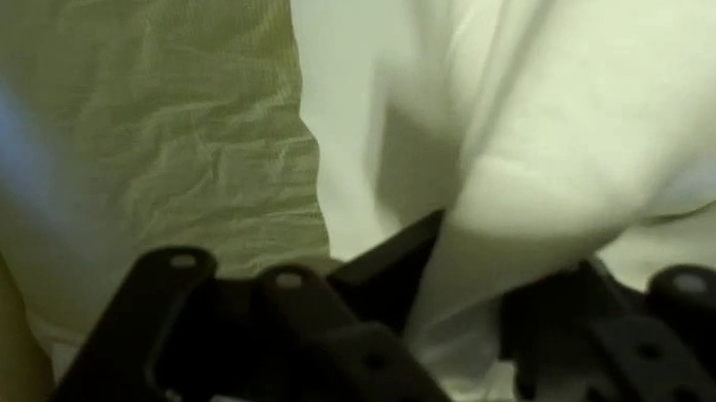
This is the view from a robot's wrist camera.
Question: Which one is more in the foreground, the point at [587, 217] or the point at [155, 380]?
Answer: the point at [155, 380]

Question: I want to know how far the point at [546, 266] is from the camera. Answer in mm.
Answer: around 132 mm

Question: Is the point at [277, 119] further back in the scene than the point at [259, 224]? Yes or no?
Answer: no

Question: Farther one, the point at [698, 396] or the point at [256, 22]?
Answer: the point at [256, 22]

